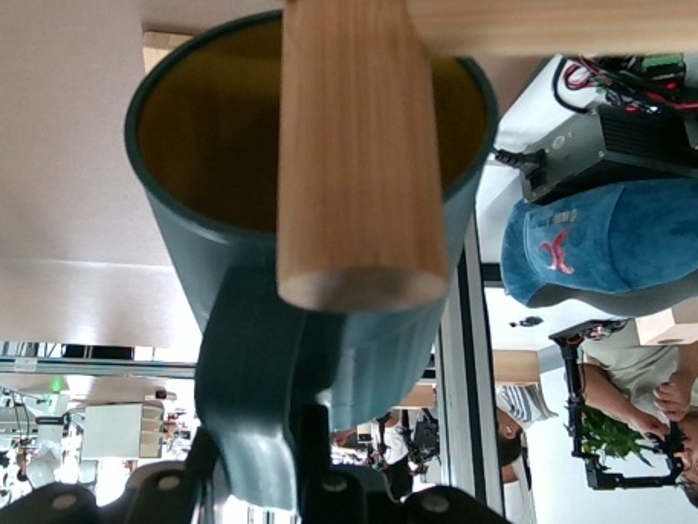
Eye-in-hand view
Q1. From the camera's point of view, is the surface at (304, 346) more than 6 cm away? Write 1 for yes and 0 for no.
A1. 1

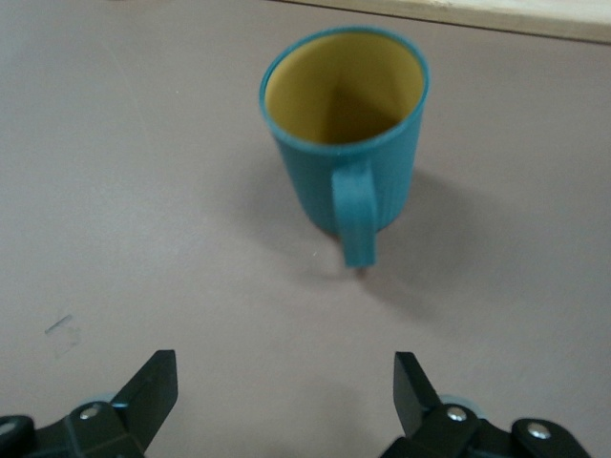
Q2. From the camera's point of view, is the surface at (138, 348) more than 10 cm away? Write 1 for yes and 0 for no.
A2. 1

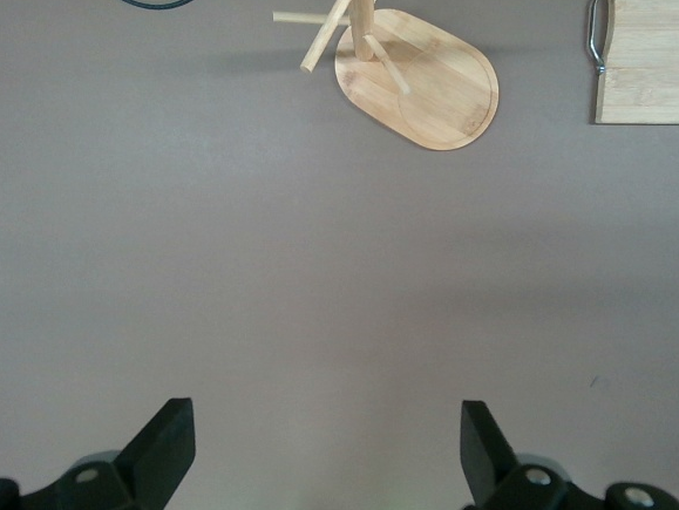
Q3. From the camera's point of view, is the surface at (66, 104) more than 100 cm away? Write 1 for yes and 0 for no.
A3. 0

